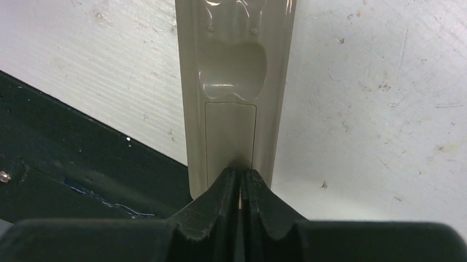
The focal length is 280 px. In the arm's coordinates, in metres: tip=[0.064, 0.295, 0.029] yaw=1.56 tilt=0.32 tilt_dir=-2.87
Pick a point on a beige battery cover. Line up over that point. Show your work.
Beige battery cover: at (234, 18)
Going straight down, the gripper lands at: (238, 172)
Gap right in the picture ~ -0.002 m
Gap up in the picture ~ 0.076 m
Picture right, in the arm's axes = (cos(yaw), sin(yaw)) = (cos(1.56), sin(1.56)) = (0.011, 1.000)
Picture up, in the arm's axes = (-sin(yaw), cos(yaw)) = (-1.000, 0.011)
Move = gap right * picture right + gap up * picture up = -0.002 * (0.011, 1.000) + 0.076 * (-1.000, 0.011) = (-0.076, -0.001) m
Goal = tip + move = (0.064, 0.295) + (-0.076, -0.001) = (-0.012, 0.294) m
Length of the move = sqrt((-0.076)**2 + (-0.001)**2) = 0.076 m
Lined up already (within 0.02 m)? 0.076 >= 0.02, so no
